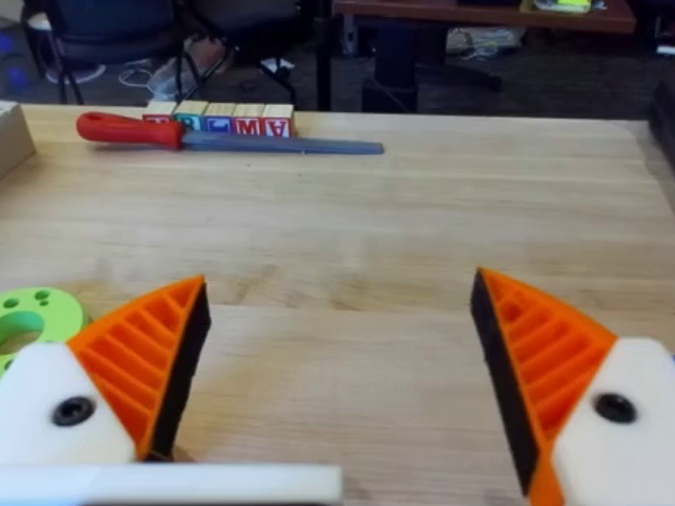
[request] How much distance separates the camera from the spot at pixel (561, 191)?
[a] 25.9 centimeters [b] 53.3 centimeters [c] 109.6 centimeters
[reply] [b]
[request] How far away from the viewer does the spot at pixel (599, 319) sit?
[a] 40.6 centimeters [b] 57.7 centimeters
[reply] [a]
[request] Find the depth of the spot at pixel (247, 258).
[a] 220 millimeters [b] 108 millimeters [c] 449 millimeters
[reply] [c]
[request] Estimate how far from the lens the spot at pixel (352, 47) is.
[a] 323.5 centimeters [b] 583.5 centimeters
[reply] [a]
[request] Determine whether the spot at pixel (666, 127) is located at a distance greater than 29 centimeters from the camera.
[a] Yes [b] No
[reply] [a]
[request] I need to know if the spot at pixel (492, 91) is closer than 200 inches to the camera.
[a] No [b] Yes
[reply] [b]
